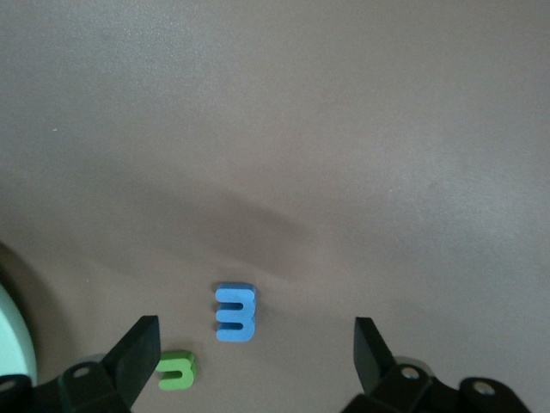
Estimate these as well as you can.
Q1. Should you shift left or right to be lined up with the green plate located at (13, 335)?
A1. Left, as far as I can tell.

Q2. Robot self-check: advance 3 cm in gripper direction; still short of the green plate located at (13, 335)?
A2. no

